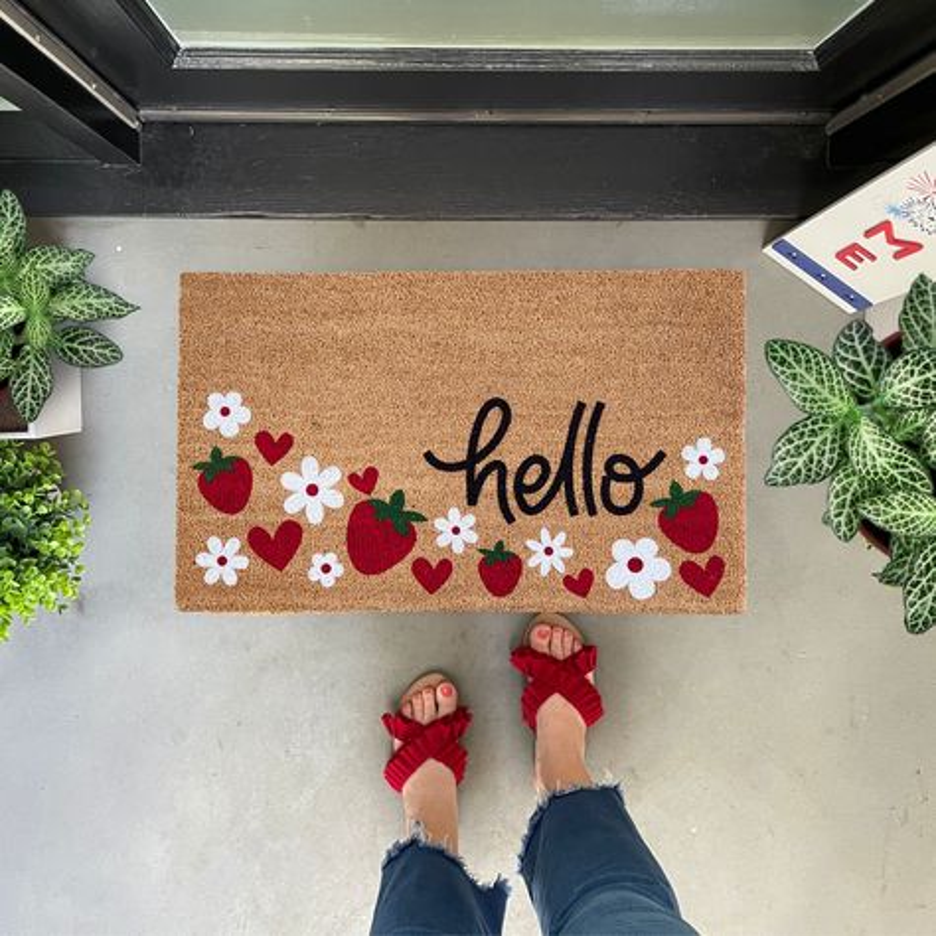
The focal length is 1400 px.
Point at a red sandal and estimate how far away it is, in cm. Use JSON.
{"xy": [425, 739], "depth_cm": 181.5}
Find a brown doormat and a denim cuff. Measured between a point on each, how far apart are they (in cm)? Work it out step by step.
Brown doormat: at (461, 441), depth ~ 186.0 cm
Denim cuff: at (443, 852), depth ~ 175.3 cm
Difference in the image plane ~ 51.7 cm
Depth difference = 186.0 - 175.3 = 10.7 cm
Distance = sqrt(difference in the image plane**2 + depth difference**2) = sqrt(51.7**2 + 10.7**2) = 52.8 cm
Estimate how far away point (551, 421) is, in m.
1.86
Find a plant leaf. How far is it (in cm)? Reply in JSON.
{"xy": [808, 378], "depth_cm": 142.9}
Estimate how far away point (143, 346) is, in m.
1.87
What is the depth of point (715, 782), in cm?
186.3
